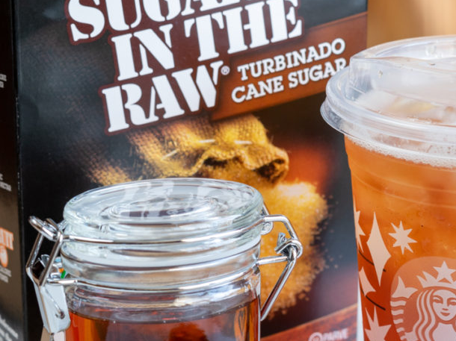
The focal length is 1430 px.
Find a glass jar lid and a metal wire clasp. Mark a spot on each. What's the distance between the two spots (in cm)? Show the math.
Glass jar lid: pixel (160, 227), depth ≈ 50.2 cm
Metal wire clasp: pixel (56, 274), depth ≈ 53.2 cm
Difference in the image plane ≈ 4.4 cm
Depth difference = 53.2 - 50.2 = 3.0 cm
Total distance = √(difference in the image plane² + depth difference²) = √(4.4² + 3.0²) = 5.3 cm
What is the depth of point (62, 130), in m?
0.597
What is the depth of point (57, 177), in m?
0.602
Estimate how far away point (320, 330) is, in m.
0.692
